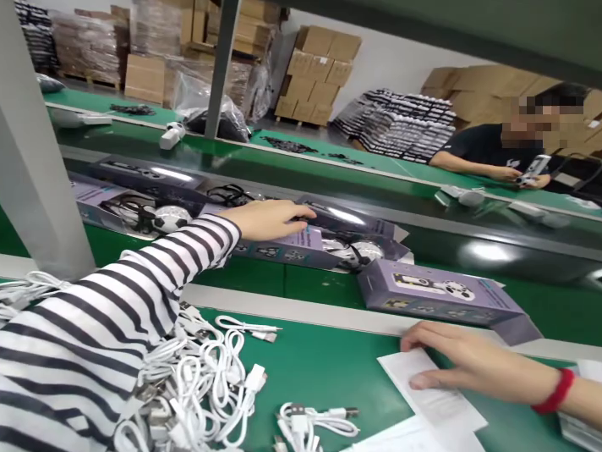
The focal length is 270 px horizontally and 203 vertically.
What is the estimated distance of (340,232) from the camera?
506 mm

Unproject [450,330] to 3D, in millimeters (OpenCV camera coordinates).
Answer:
(168, 161, 328)

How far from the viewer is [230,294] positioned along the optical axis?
323mm

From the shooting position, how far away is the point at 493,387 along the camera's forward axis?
26.7 cm

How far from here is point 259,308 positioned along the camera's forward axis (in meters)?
0.325

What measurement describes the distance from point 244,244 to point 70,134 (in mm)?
768

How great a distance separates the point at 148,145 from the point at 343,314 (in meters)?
0.812

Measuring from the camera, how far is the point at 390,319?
0.364m

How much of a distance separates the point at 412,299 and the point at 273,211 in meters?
0.250

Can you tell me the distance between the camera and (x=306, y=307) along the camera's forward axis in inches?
13.46

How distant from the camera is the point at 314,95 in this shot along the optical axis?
4513 mm

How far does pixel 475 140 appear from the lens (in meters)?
1.465

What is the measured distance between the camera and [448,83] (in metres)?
4.334

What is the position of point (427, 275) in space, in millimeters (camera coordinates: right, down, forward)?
(180, 98, 418)

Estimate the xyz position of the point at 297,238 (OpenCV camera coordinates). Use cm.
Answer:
(-0.9, 2.6, 39.9)
